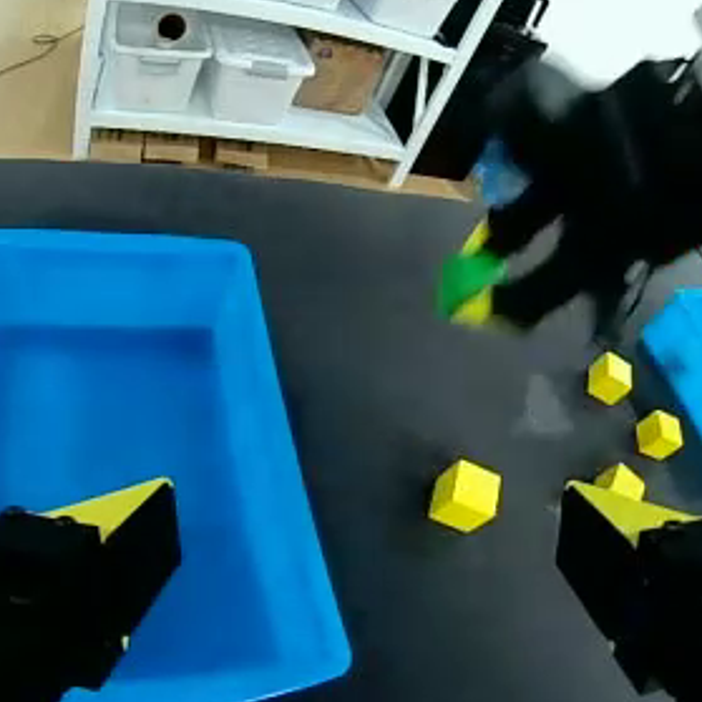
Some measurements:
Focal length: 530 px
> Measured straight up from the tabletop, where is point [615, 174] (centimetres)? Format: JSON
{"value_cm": 21.5}
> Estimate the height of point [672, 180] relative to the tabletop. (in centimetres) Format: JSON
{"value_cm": 22.6}
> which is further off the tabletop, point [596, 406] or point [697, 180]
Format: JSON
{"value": "point [697, 180]"}
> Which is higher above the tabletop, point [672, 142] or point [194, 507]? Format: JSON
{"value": "point [672, 142]"}
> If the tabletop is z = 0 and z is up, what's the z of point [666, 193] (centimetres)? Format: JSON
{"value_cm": 22.1}
